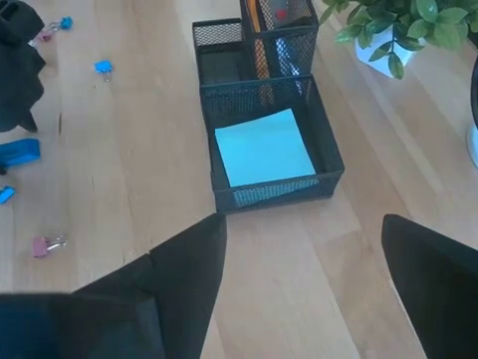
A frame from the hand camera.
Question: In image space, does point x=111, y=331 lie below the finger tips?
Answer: Yep.

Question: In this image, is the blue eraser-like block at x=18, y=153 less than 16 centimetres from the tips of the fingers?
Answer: Nope.

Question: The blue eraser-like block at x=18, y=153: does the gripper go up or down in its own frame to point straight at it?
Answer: Down.

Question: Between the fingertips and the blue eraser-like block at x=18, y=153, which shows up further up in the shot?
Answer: The blue eraser-like block at x=18, y=153.

